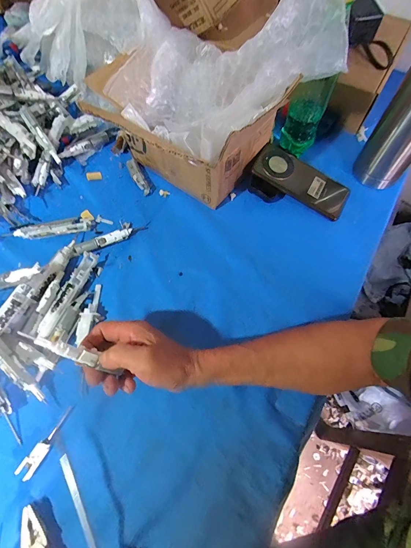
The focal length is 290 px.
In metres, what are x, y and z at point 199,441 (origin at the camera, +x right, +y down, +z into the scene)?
(-0.007, 0.202, 0.348)

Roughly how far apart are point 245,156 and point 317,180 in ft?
0.417

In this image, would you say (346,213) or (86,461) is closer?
(86,461)

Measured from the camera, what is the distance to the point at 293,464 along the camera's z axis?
1.132 ft

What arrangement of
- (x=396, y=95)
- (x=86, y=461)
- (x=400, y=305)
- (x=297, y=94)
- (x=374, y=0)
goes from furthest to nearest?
(x=400, y=305) → (x=374, y=0) → (x=297, y=94) → (x=396, y=95) → (x=86, y=461)

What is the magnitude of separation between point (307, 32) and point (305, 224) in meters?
0.256

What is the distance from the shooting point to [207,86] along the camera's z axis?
1.491 ft

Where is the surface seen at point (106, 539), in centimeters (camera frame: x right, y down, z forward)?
(-10.5, 28.3, 30.7)

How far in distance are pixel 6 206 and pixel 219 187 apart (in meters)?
0.358

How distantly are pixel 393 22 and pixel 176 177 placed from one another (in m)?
0.542

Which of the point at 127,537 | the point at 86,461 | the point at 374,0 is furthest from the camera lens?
the point at 374,0

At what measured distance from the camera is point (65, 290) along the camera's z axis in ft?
1.360

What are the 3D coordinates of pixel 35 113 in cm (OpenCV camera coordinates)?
(-29.3, -27.8, 49.8)

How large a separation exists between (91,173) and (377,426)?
1017mm

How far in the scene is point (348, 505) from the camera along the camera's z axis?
821 millimetres

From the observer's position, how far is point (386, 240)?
910 mm

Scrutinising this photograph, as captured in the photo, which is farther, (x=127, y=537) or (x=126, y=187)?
(x=126, y=187)

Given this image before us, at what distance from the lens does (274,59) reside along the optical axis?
0.339m

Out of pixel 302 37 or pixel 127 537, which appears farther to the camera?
pixel 302 37

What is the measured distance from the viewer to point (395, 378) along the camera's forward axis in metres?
0.308

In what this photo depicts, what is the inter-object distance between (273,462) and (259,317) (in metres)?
0.181

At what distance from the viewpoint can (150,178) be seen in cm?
51.9

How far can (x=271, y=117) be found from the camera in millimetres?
440
